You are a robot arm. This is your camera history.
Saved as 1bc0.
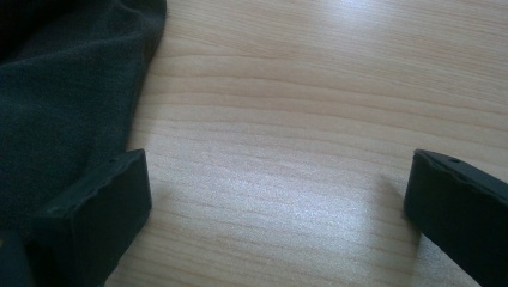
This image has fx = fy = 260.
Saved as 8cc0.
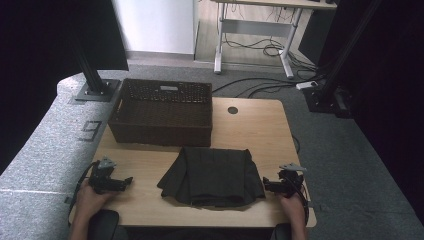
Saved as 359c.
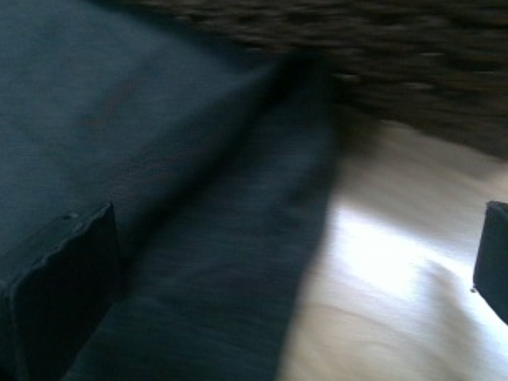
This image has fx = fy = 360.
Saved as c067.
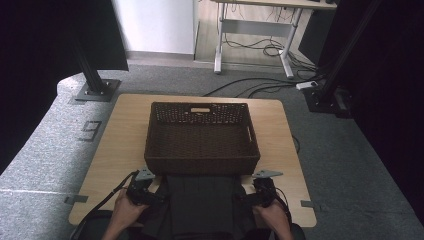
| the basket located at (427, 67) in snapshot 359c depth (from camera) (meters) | 0.103 |
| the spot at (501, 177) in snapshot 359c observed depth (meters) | 0.124 |
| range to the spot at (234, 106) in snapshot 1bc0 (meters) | 0.119 |
